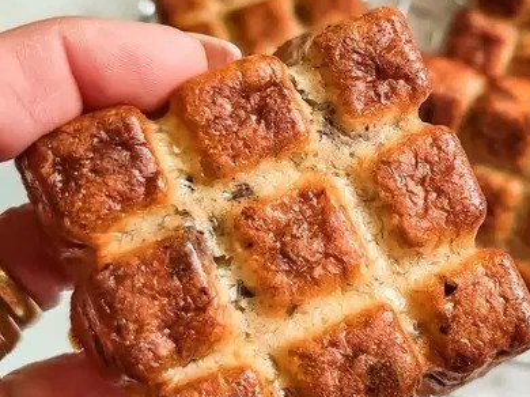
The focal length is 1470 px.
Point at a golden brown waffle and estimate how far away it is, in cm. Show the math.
Pixel: (279, 253)
Edges: (75, 310), (483, 200)
Apparent size = √((483 - 75)² + (310 - 200)²) = 423 px
True size ≈ 6.8 cm
Distance = focal length · true size / apparent size = 1470 · 6.8 / 423 = 23.6 cm
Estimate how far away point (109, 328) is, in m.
0.23
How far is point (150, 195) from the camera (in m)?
0.23
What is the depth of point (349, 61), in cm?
24.4
